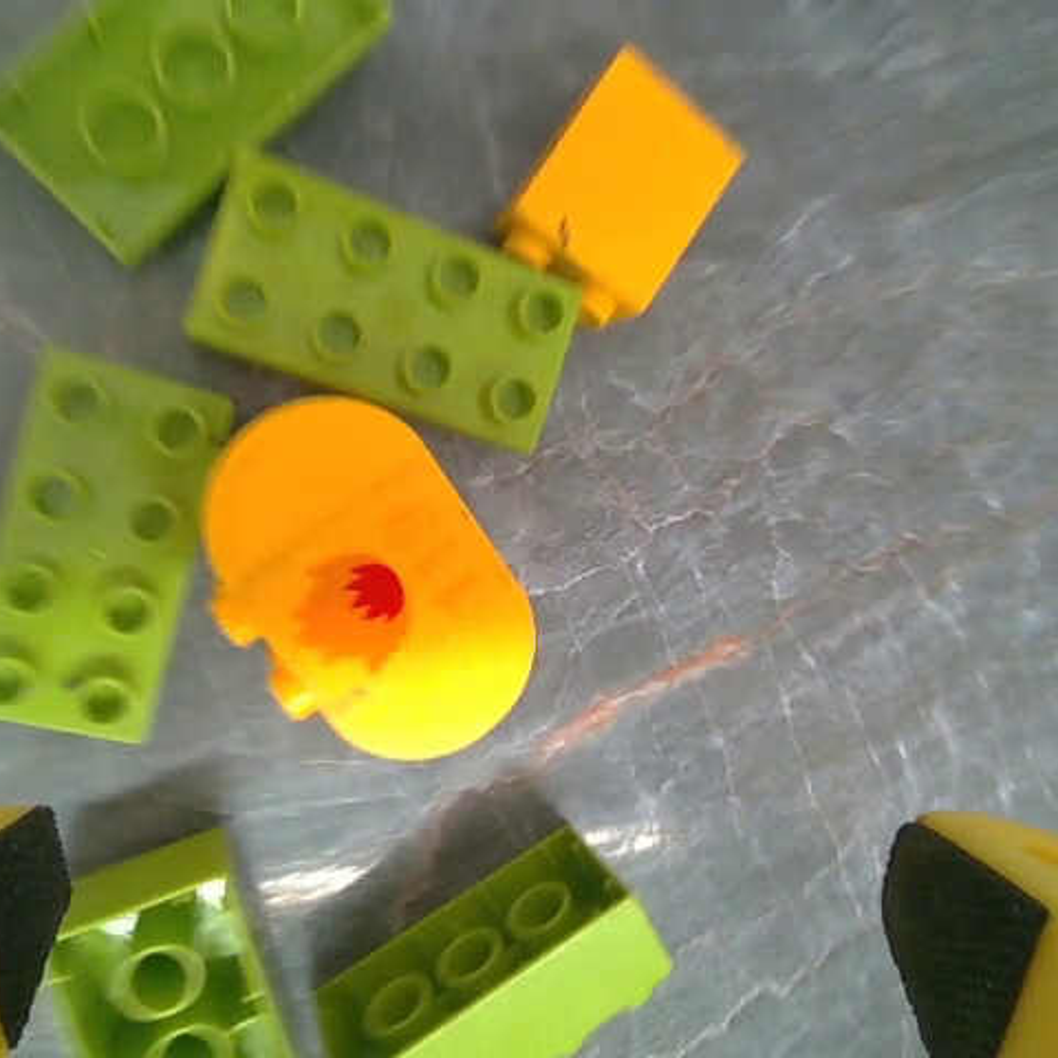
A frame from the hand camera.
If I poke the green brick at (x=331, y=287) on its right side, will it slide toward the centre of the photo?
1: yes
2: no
2
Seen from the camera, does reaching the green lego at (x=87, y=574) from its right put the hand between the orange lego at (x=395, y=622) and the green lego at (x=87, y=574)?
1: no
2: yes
2
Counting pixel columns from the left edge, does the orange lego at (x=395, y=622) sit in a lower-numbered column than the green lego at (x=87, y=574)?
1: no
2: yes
1
